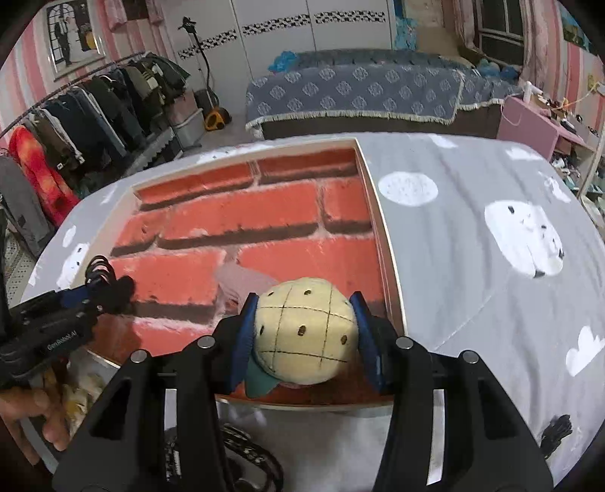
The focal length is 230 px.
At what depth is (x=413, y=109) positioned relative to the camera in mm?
1083

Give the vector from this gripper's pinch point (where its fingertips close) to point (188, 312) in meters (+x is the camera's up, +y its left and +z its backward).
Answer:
(-0.021, 0.092, -0.036)

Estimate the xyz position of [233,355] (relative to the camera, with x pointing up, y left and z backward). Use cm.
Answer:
(-3.9, 2.3, -7.1)

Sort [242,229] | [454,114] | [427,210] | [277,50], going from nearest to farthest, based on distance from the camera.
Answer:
[427,210]
[242,229]
[454,114]
[277,50]

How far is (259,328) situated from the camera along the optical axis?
101 millimetres

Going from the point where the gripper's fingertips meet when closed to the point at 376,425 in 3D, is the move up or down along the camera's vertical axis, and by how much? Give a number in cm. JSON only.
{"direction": "down", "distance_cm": 6.7}

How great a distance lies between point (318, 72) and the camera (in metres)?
0.995

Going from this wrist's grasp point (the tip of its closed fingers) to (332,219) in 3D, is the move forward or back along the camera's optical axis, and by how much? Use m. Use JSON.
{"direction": "forward", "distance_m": 0.073}

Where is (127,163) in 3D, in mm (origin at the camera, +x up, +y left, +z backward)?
(620, 1398, -1413)

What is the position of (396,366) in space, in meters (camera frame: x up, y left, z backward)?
(-0.042, -0.031, -0.065)

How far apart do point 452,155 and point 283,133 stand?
1.189 m

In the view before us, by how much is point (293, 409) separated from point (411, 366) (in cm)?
5.9

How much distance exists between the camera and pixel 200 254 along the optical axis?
0.670 feet

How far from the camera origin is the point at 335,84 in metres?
1.040

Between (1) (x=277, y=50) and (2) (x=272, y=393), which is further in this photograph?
(1) (x=277, y=50)

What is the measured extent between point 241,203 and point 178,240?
80mm

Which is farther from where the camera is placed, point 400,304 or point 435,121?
point 435,121

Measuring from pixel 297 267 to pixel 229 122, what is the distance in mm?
3106

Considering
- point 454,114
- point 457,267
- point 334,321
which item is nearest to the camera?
point 334,321

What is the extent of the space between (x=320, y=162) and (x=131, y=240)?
0.259 m

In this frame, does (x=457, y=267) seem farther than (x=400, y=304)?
Yes

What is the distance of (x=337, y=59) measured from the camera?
6.730ft

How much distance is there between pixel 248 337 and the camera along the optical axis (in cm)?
8.9

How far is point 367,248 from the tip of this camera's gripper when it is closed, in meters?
0.074

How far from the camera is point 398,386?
58 millimetres

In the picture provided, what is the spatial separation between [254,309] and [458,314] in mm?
129

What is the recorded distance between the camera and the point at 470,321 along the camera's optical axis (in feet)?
0.390
